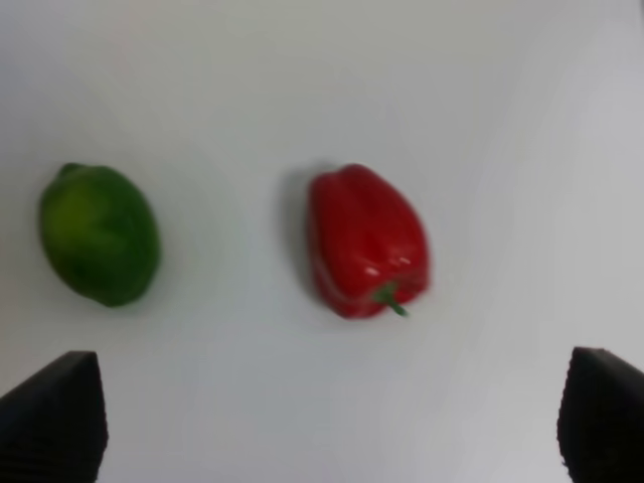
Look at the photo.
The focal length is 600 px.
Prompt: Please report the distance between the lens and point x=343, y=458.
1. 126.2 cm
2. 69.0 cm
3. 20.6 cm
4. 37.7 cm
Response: 4

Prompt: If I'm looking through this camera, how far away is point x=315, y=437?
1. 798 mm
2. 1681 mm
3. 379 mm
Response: 3

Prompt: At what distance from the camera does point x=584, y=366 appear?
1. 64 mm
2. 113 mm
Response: 2

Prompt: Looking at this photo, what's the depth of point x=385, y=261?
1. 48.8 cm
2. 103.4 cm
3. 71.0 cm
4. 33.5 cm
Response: 4

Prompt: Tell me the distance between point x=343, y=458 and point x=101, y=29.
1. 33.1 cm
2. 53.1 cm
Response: 1

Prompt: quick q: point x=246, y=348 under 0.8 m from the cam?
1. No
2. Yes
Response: 2

